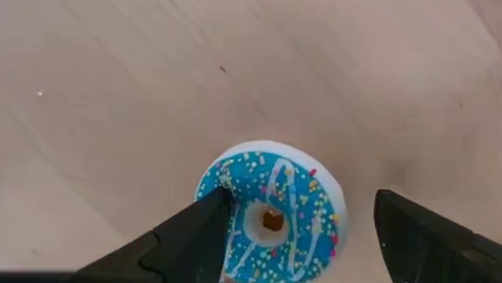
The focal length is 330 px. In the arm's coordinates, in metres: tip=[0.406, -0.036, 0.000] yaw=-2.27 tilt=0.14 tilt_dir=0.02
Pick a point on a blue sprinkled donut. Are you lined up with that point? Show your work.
Blue sprinkled donut: pixel (271, 218)
Going straight down, the gripper lands at: (304, 211)
Error right in the image ≈ -0.011 m
Error up in the image ≈ -0.001 m
Image right, in the arm's axes = (cos(yaw), sin(yaw)) = (cos(-2.27), sin(-2.27)) = (-0.644, -0.765)
Image up, in the arm's axes = (-sin(yaw), cos(yaw)) = (0.765, -0.644)
Move = error right * image right + error up * image up = -0.011 * (-0.644, -0.765) + (-0.001) * (0.765, -0.644) = (0.006, 0.009) m
Target = tip + move = (0.406, -0.036) + (0.006, 0.009) = (0.412, -0.027) m
Distance to move = sqrt(0.006^2 + 0.009^2) = 0.011 m
Lined up (within 0.02 m)? 0.011 < 0.02, so yes
